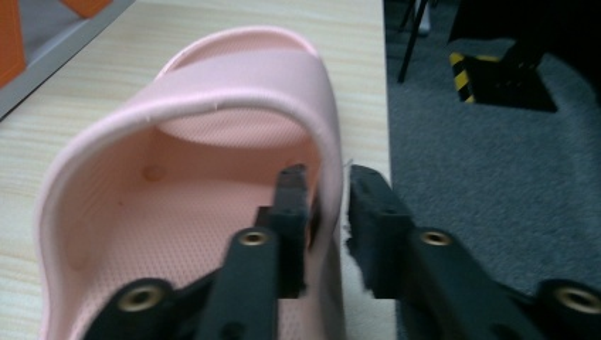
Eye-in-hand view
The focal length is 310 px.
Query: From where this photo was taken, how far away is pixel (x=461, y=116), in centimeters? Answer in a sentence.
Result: From the lens, pixel (x=461, y=116) is about 117.7 cm away.
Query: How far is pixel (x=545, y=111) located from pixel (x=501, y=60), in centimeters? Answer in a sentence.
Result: From pixel (x=545, y=111) to pixel (x=501, y=60) it is 28.5 cm.
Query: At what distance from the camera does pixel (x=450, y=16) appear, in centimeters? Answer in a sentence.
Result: Along the camera's viewing axis, pixel (x=450, y=16) is 169.3 cm out.
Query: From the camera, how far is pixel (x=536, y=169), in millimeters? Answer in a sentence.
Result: Measured from the camera, pixel (x=536, y=169) is 1027 mm away.
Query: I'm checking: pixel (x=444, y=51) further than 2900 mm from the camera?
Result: nope
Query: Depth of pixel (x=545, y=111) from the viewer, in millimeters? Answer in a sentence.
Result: The estimated depth of pixel (x=545, y=111) from the camera is 1208 mm.
